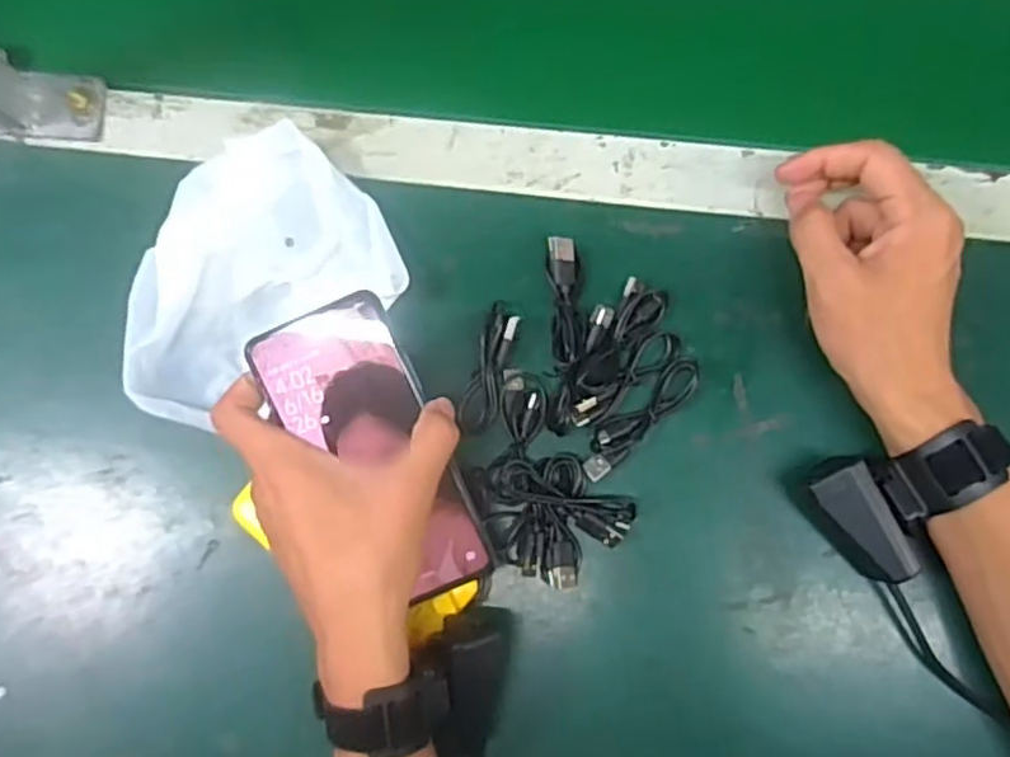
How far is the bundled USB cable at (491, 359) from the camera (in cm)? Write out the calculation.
Endpoints: (510, 306), (469, 435)
Real size ≈ 7.9 cm
Apparent size = √((510 - 469)² + (435 - 306)²) = 135 px
Focal length ≈ 780 px
Distance from the camera = focal length · real size / apparent size = 780 · 7.9 / 135 = 45.6 cm
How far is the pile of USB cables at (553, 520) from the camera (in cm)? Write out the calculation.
Endpoints: (482, 515), (636, 515)
Real size ≈ 8.9 cm
Apparent size = 636 - 482 = 154 px
Distance from the camera = focal length · real size / apparent size = 780 · 8.9 / 154 = 45.1 cm
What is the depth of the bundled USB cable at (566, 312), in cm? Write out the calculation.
Endpoints: (562, 236), (570, 369)
Real size ≈ 7.8 cm
Apparent size = √((570 - 562)² + (369 - 236)²) = 133 px
Distance from the camera = focal length · real size / apparent size = 780 · 7.8 / 133 = 45.7 cm
